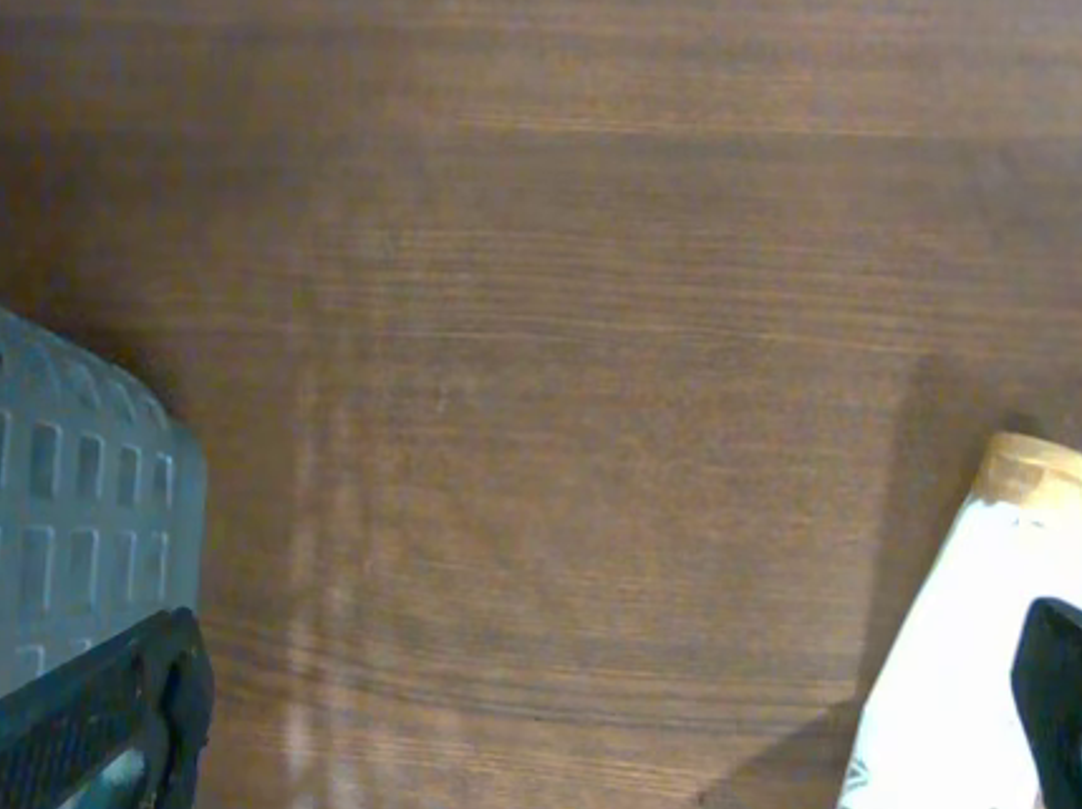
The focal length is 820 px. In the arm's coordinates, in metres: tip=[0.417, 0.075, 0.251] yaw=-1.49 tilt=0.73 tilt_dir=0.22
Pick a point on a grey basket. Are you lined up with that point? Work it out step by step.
Grey basket: at (6, 470)
Where the gripper would land if lowered straight down: (692, 601)
Error right in the image ~ -0.201 m
Error up in the image ~ 0.038 m
Image right, in the arm's axes = (cos(yaw), sin(yaw)) = (cos(-1.49), sin(-1.49)) = (0.081, -0.997)
Image up, in the arm's axes = (-sin(yaw), cos(yaw)) = (0.997, 0.081)
Move = error right * image right + error up * image up = -0.201 * (0.081, -0.997) + 0.038 * (0.997, 0.081) = (0.022, 0.203) m
Target = tip + move = (0.417, 0.075) + (0.022, 0.203) = (0.439, 0.278) m
Distance to move = sqrt(0.022**2 + 0.203**2) = 0.204 m
Lined up (within 0.02 m)? 0.204 >= 0.02, so no
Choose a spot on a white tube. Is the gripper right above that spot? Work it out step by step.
White tube: at (944, 749)
Where the gripper would land if lowered straight down: (692, 601)
Error right in the image ~ 0.092 m
Error up in the image ~ -0.052 m
Image right, in the arm's axes = (cos(yaw), sin(yaw)) = (cos(-1.49), sin(-1.49)) = (0.081, -0.997)
Image up, in the arm's axes = (-sin(yaw), cos(yaw)) = (0.997, 0.081)
Move = error right * image right + error up * image up = 0.092 * (0.081, -0.997) + (-0.052) * (0.997, 0.081) = (-0.044, -0.096) m
Target = tip + move = (0.417, 0.075) + (-0.044, -0.096) = (0.373, -0.021) m
Distance to move = sqrt((-0.044)**2 + (-0.096)**2) = 0.106 m
Lined up (within 0.02 m)? 0.106 >= 0.02, so no
